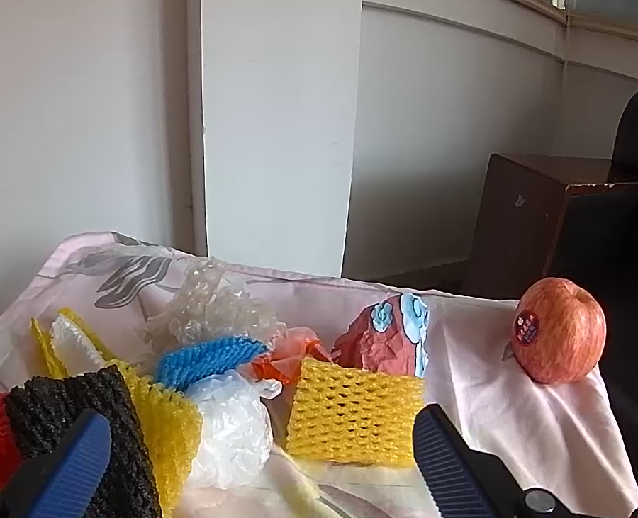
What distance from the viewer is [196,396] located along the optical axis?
0.201 m

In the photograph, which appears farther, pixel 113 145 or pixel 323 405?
pixel 113 145

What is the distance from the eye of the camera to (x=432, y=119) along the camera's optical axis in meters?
1.131

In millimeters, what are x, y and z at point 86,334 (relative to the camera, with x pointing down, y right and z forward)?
(52, -162, 271)

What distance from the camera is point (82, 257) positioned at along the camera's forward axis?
403 mm

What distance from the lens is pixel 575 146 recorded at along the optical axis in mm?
1342

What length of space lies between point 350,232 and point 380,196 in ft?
0.417

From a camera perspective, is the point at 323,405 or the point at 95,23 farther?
the point at 95,23

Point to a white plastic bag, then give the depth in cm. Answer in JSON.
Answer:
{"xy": [232, 436], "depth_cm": 19.8}

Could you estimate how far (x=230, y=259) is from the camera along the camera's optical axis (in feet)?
2.445

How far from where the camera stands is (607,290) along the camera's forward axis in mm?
798

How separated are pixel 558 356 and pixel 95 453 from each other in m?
0.302

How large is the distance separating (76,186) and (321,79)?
0.454 meters

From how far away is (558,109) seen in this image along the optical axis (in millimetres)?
1363

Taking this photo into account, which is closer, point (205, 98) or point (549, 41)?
point (205, 98)

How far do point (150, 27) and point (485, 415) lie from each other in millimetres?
706

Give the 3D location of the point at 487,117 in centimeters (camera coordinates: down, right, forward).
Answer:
(-43.7, 52.4, 122.6)

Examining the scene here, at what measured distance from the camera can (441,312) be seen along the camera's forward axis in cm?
35.8
